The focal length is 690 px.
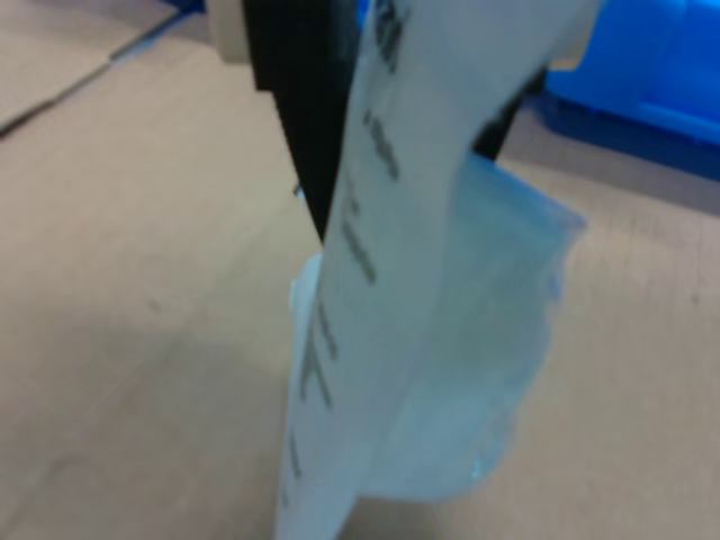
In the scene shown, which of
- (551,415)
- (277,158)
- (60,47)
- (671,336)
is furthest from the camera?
(60,47)

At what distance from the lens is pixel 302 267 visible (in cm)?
17.7

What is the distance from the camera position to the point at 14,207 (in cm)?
17.7

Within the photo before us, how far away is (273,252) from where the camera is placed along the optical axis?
179 millimetres

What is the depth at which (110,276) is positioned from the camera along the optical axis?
166 mm

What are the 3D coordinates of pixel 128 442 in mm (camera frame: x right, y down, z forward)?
(-46, 34, 138)

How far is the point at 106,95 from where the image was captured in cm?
21.6

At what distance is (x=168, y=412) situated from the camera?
143 millimetres

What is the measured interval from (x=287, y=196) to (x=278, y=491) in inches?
3.46

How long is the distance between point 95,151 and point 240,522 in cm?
11.7

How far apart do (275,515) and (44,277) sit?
3.12 inches

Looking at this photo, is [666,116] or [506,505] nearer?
[506,505]

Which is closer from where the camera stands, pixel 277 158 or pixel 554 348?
pixel 554 348

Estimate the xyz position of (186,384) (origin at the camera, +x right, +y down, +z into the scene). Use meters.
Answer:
(-0.038, 0.025, 0.148)

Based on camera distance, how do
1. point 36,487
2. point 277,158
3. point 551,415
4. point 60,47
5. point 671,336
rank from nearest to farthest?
point 36,487 < point 551,415 < point 671,336 < point 277,158 < point 60,47

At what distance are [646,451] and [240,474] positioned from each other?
0.286 feet

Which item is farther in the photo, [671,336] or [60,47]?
[60,47]

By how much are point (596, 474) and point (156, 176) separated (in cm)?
13.4

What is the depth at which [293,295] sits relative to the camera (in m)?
0.16

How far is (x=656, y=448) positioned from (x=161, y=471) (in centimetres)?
10.5

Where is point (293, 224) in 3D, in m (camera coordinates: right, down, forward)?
(-0.019, -0.012, 0.188)

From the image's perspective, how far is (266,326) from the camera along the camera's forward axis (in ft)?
0.53

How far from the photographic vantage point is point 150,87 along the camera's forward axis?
0.22m
